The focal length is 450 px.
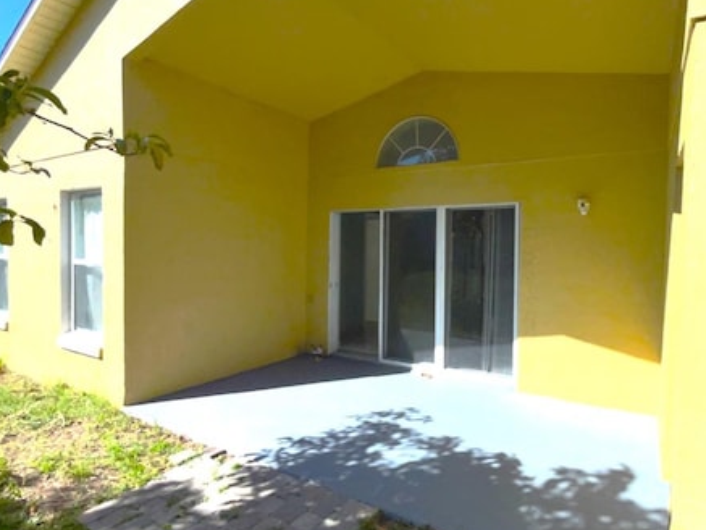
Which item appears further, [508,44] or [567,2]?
[508,44]

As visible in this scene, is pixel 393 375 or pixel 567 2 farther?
pixel 393 375

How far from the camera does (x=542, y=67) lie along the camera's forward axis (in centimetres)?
512

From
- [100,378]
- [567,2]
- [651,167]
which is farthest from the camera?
[100,378]

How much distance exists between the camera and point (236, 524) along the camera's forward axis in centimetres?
320

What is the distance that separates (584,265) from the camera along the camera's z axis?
16.4 ft

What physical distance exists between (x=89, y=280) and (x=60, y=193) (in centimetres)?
123

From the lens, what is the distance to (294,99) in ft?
22.6

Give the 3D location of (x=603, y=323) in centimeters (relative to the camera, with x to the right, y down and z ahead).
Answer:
(289, 68, 485)

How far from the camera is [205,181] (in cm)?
618

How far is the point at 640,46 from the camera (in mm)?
4105

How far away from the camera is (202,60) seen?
574 centimetres

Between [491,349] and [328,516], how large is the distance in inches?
133

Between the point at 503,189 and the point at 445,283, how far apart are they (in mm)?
1521

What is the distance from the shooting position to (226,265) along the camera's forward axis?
6479 millimetres

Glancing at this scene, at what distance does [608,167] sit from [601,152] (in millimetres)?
187

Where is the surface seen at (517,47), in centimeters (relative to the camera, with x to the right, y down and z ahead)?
(184, -240, 478)

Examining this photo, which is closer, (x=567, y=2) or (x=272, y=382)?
(x=567, y=2)

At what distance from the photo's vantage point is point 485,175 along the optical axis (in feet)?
19.0

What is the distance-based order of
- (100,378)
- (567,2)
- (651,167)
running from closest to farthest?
1. (567,2)
2. (651,167)
3. (100,378)

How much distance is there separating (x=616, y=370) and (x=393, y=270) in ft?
11.0

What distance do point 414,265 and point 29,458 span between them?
4.71 meters

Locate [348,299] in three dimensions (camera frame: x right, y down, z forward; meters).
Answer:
(-0.03, 0.57, 7.49)
